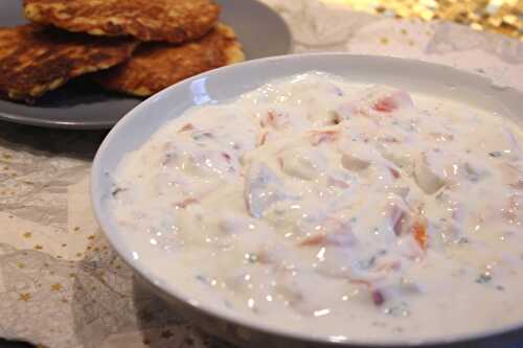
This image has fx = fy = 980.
**Question:** How much distance separates the camera from the golden brown potato pancake near (x=172, y=63)?
**Answer:** 576 millimetres

